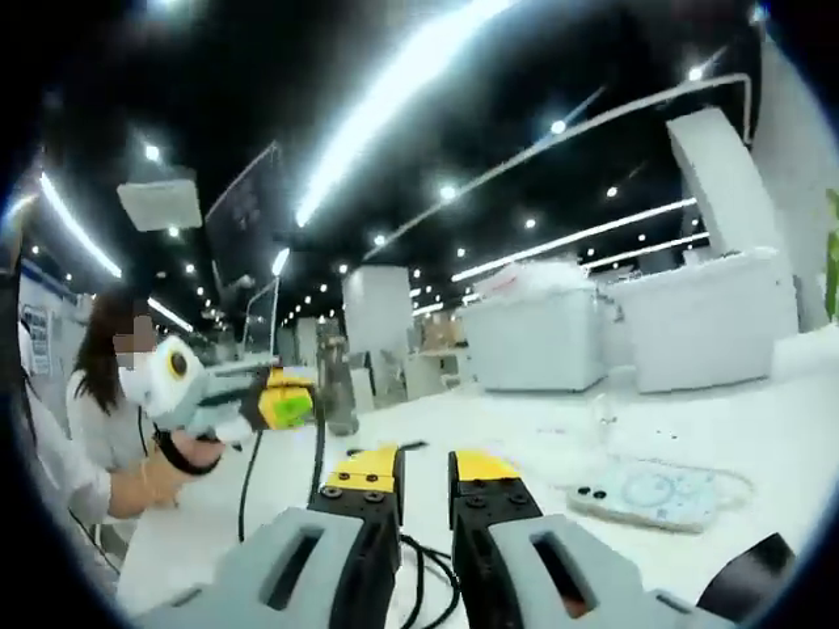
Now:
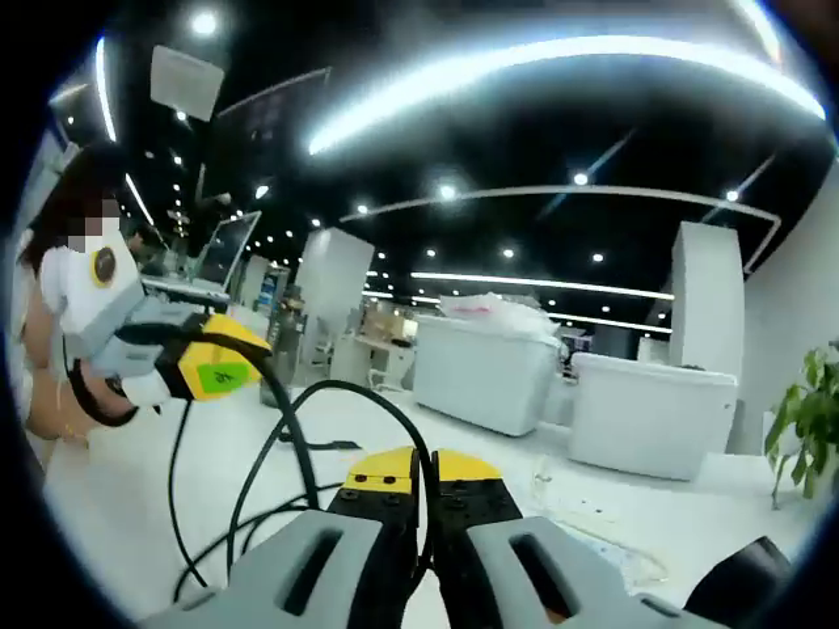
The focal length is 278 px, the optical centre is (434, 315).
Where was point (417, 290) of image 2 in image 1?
[464, 291]
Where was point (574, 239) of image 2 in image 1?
[582, 184]
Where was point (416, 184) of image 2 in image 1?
[419, 197]
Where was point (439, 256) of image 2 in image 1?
[470, 252]
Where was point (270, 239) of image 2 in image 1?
[308, 299]
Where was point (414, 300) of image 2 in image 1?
[465, 301]
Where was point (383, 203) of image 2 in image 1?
[397, 227]
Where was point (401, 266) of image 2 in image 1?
[440, 275]
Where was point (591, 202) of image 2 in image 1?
[580, 143]
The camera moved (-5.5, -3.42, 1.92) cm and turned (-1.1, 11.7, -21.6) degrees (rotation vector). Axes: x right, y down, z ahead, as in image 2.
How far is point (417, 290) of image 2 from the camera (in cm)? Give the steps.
In image 1: (464, 291)
Lens distortion: small
Corrected for the turn = (464, 291) rotated by (1.1, -11.7, 21.6) degrees = (416, 288)
Parallax in y = 288 − 290 = -2 px, too small to triangulate
Estimated depth ≈ 570.6 cm
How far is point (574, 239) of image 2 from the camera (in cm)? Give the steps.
In image 1: (582, 184)
Lens distortion: too large to triangulate
Estimated depth ≈ 370.7 cm
